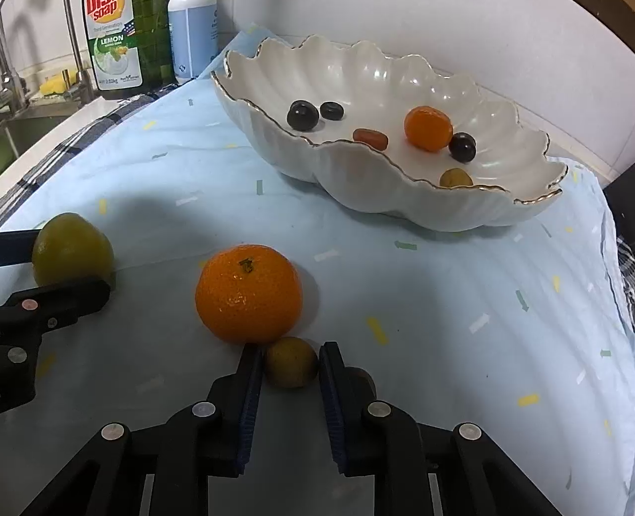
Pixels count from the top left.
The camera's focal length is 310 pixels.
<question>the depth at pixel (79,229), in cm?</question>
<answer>~11.2 cm</answer>
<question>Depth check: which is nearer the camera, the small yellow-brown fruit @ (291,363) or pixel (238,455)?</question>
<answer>pixel (238,455)</answer>
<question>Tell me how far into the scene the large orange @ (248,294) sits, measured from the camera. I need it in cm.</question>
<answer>~11.6 cm</answer>
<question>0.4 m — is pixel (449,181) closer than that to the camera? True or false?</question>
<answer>true</answer>
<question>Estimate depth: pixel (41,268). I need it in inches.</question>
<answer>~4.0 in</answer>
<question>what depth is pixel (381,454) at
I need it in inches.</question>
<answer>~2.5 in</answer>
